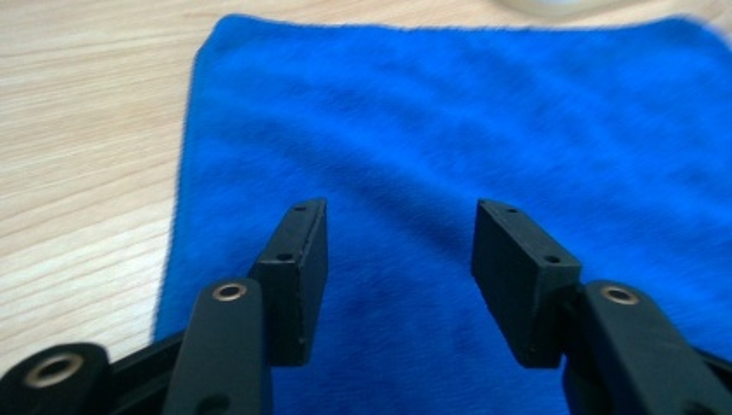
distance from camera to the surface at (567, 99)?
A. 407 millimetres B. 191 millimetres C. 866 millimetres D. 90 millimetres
B. 191 millimetres
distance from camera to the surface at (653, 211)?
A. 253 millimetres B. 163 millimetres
B. 163 millimetres
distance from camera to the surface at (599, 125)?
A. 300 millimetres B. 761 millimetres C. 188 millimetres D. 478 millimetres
C. 188 millimetres
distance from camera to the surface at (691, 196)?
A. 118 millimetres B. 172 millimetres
B. 172 millimetres
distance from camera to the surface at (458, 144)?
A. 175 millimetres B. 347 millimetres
A. 175 millimetres
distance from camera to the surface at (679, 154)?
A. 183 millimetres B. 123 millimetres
A. 183 millimetres
